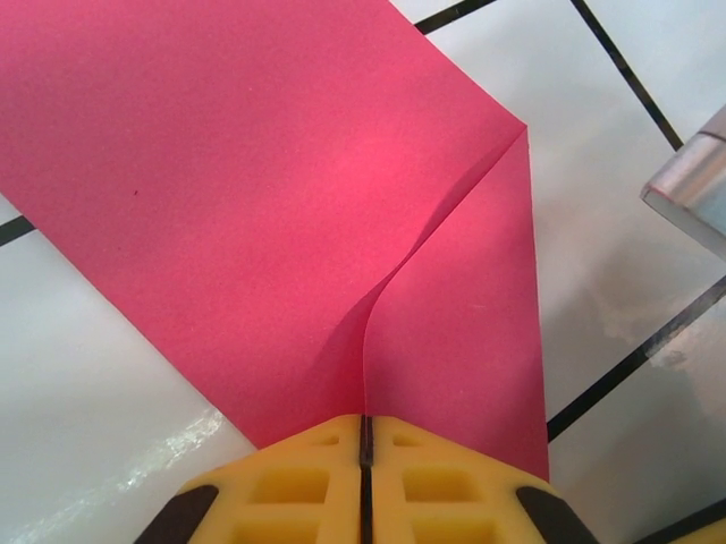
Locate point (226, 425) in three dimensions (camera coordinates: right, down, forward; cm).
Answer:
(-2.8, 3.1, 9.2)

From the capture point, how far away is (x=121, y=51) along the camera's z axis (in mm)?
100

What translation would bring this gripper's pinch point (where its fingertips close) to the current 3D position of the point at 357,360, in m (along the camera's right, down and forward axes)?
(-0.002, -0.015, 0.004)

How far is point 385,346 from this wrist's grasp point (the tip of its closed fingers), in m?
0.019

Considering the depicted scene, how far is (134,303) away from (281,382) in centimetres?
3.5

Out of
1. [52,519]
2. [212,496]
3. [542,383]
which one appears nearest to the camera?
[212,496]

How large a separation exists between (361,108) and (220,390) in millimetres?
73

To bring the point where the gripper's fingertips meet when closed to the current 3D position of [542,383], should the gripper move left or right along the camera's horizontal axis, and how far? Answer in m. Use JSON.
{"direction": "right", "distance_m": 0.041}

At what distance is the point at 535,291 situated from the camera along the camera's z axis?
0.108m

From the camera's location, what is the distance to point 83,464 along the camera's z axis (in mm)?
86

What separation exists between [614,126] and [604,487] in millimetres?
93

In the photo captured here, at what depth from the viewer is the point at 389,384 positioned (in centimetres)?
9.7

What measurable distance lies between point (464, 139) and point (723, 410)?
0.095 meters

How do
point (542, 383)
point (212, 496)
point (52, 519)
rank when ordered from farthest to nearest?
1. point (542, 383)
2. point (52, 519)
3. point (212, 496)

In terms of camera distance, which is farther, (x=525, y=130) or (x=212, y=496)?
(x=525, y=130)

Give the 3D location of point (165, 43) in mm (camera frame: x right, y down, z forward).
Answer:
(-45, -53, 103)

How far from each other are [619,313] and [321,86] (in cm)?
9.3

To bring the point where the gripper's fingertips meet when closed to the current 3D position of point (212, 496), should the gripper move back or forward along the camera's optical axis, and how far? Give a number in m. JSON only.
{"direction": "back", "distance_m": 0.032}

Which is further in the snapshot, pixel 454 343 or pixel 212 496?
pixel 454 343

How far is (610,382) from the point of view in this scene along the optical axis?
10.9 centimetres

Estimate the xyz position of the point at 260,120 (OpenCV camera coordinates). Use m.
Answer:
(-0.023, -0.036, 0.104)

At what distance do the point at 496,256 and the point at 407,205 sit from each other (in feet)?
0.080

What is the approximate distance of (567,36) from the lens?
123mm

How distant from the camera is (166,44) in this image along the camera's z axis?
0.103 m

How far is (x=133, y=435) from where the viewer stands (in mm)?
89

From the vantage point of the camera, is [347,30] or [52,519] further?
[347,30]

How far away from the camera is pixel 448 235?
10.6 centimetres
